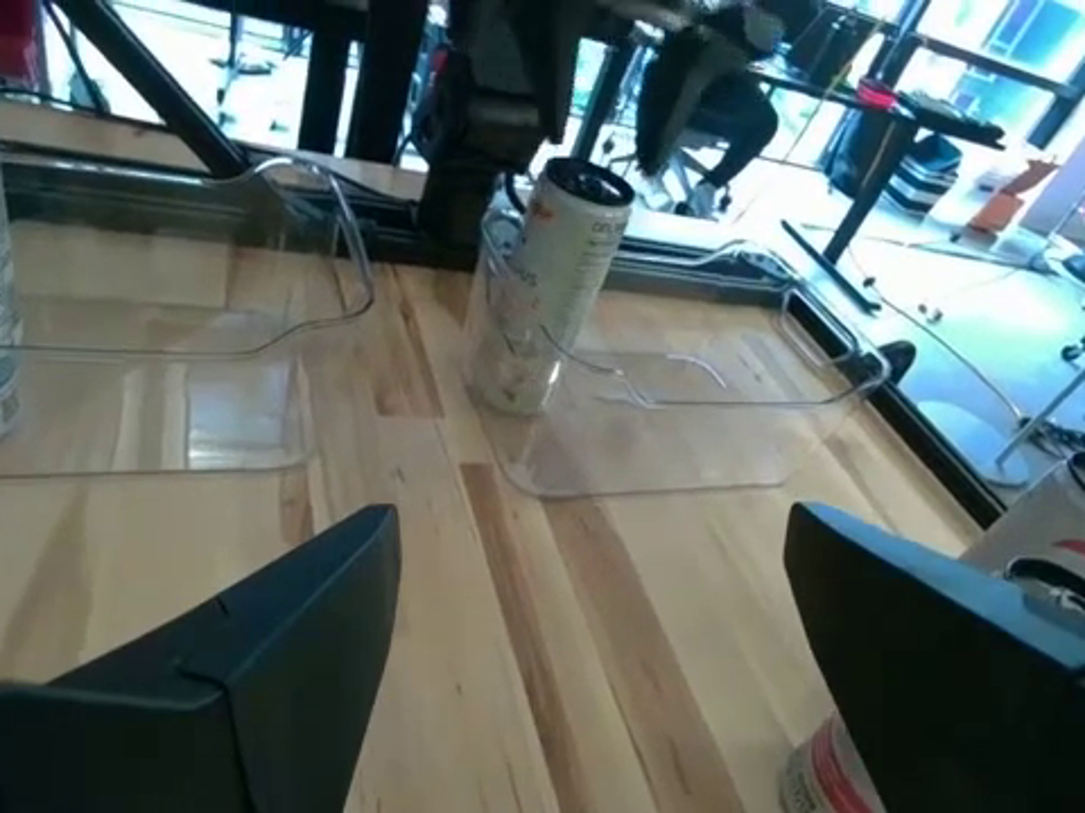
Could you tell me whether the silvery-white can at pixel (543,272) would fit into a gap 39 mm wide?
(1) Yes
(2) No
(2) No
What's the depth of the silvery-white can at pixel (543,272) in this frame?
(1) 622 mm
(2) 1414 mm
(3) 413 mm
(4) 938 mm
(3) 413 mm
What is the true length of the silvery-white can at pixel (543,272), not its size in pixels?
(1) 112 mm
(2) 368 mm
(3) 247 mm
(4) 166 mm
(4) 166 mm
